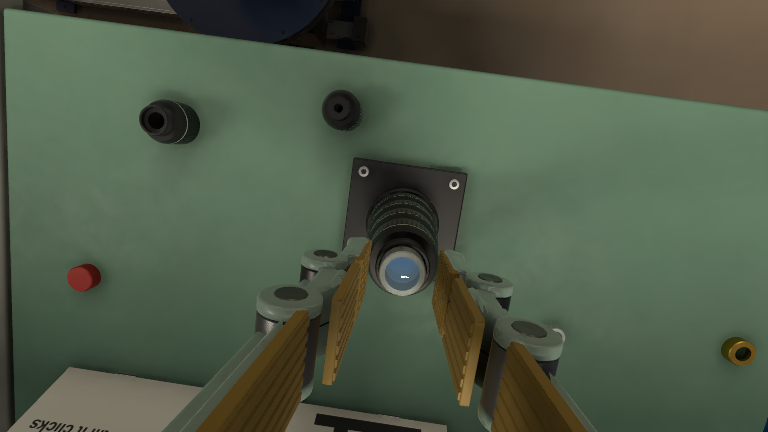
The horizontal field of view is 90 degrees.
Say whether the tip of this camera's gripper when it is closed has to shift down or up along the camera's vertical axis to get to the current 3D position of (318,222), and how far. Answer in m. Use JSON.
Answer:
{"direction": "up", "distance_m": 0.029}

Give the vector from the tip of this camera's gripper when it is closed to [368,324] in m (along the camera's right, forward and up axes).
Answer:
(-0.026, 0.208, -0.078)

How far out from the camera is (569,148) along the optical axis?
1.200ft

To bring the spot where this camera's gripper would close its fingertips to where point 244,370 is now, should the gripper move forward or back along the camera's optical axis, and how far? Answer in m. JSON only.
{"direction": "back", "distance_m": 0.113}

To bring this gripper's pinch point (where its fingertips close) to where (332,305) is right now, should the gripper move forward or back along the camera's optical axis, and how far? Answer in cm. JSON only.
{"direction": "back", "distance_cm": 6.8}

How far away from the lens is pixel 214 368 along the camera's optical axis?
0.42 m

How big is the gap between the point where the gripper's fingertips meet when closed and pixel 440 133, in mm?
212

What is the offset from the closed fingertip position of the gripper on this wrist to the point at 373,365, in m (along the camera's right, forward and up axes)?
(-0.020, 0.215, -0.124)

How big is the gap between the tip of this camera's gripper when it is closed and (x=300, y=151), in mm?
226

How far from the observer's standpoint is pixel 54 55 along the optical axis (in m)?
0.37

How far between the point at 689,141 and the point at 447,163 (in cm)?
22.6

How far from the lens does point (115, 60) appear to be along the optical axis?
14.63 inches

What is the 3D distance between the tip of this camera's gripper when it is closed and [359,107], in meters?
0.20

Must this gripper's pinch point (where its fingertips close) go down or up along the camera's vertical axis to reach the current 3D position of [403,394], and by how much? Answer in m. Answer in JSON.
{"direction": "down", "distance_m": 0.157}

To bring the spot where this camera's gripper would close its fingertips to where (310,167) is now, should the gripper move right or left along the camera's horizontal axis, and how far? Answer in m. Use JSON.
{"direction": "left", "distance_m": 0.082}

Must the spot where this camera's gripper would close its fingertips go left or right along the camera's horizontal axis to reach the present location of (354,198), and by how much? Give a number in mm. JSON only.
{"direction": "left", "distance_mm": 38}

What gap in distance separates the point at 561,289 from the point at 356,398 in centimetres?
24.6

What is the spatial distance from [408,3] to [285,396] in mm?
1275

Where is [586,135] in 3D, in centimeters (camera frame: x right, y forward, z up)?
(19.1, 36.3, 7.6)

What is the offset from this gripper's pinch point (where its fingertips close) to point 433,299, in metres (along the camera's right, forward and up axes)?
(0.019, 0.019, -0.011)
